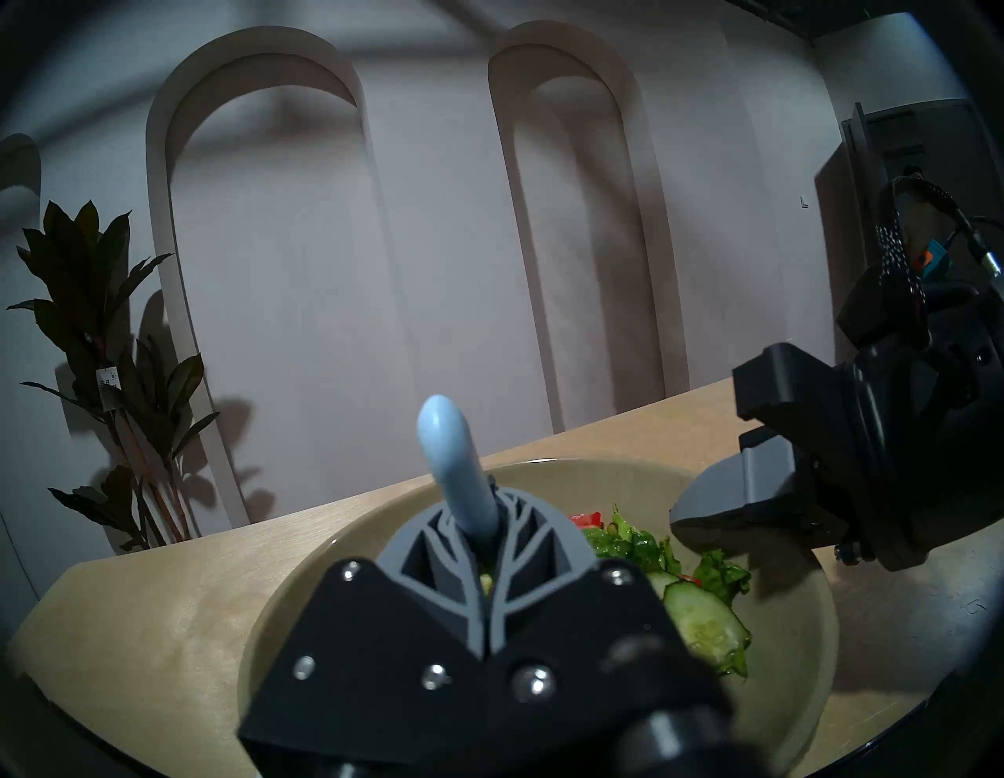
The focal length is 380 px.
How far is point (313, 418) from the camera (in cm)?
147.1
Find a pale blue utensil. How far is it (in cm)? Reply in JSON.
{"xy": [453, 474], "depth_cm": 8.6}
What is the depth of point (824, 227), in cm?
255.4
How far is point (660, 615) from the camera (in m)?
0.063
